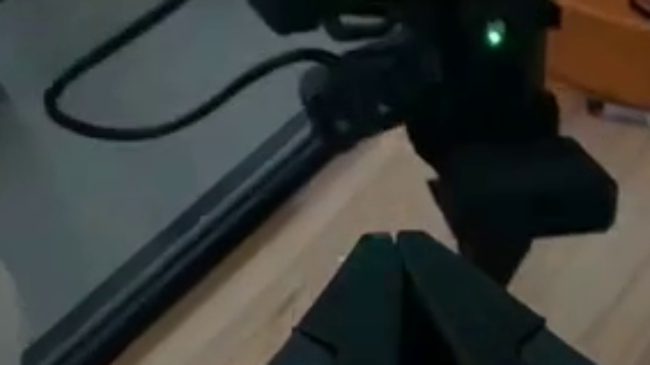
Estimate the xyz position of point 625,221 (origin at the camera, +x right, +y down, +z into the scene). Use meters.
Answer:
(0.172, 0.022, 0.429)

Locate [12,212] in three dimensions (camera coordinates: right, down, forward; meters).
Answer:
(-0.877, 0.083, 2.079)

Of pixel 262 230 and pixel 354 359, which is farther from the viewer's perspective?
pixel 262 230

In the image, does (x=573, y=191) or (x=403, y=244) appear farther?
(x=573, y=191)

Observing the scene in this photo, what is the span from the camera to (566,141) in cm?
30.2

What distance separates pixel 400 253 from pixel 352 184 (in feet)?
1.372

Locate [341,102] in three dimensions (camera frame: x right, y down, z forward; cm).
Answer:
(0.7, -3.5, 31.9)

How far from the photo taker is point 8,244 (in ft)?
6.492

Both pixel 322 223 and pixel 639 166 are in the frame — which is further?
pixel 322 223

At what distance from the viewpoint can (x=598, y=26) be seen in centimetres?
45.5

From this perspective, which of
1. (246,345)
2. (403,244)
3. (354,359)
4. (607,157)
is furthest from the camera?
(607,157)

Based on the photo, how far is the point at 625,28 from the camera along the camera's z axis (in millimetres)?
441

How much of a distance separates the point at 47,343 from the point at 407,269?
1.390ft

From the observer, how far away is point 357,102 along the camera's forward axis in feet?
1.045

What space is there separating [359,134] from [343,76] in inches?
1.02

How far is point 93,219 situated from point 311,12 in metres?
1.797

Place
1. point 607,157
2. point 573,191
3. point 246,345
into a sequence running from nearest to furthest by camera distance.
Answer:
point 573,191
point 246,345
point 607,157

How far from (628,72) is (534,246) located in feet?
0.432

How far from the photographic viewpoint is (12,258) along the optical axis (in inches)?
76.03

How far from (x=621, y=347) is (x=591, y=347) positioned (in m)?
0.014

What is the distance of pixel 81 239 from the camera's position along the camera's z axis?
6.277 feet

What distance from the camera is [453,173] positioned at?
30.2 cm

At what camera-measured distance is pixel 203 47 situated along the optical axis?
247.4 cm
